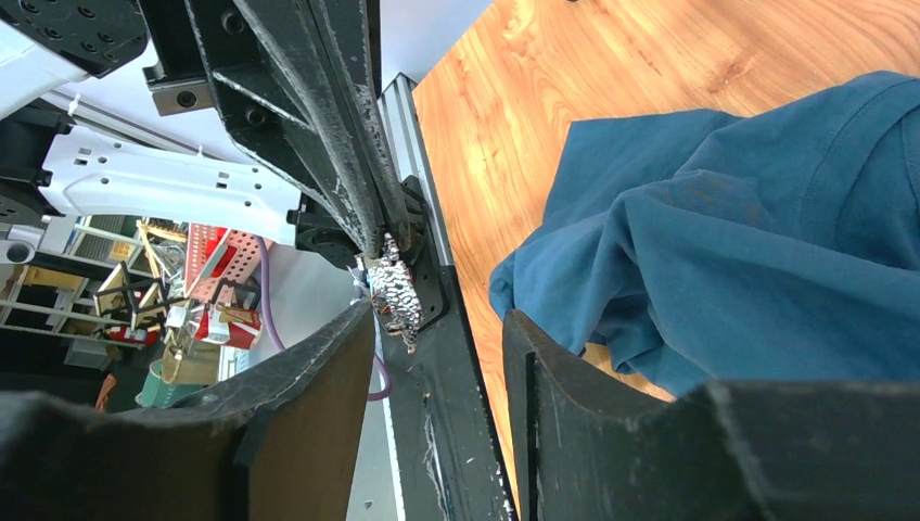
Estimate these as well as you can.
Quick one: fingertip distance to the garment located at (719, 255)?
about 132 mm
